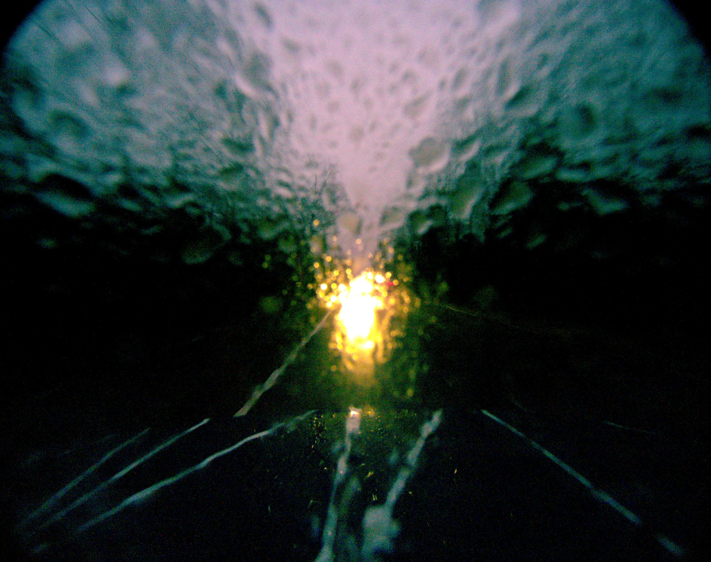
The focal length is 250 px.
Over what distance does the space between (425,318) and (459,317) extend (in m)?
1.83

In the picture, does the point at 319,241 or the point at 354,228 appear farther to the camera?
the point at 354,228

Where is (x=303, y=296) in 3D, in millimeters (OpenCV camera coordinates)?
(-8909, 2070, 41947)

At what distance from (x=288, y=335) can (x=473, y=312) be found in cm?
993

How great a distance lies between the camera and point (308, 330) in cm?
907

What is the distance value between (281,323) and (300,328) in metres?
2.11

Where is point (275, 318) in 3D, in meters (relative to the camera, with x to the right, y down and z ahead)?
(-4.15, 1.77, 12.69)

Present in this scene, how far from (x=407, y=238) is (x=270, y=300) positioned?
50494mm

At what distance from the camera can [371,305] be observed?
16.7 metres

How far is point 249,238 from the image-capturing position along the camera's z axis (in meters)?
22.9

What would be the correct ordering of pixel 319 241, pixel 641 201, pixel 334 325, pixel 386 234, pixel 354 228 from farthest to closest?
pixel 386 234, pixel 354 228, pixel 319 241, pixel 641 201, pixel 334 325

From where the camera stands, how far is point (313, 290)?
51.0 metres

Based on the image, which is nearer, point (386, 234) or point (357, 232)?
point (357, 232)

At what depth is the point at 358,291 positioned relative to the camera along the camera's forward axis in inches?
1082

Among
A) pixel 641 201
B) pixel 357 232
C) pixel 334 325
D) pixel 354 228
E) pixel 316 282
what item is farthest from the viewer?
pixel 316 282

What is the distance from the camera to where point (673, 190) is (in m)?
20.6

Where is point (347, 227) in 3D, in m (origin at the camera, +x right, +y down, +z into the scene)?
(-1.61, -9.58, 42.74)

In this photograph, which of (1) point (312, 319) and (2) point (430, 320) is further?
(1) point (312, 319)

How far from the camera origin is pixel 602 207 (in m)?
11.9

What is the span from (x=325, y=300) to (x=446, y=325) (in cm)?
1589

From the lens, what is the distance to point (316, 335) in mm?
8056

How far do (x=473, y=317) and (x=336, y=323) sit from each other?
6.24m

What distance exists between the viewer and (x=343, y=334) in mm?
7806
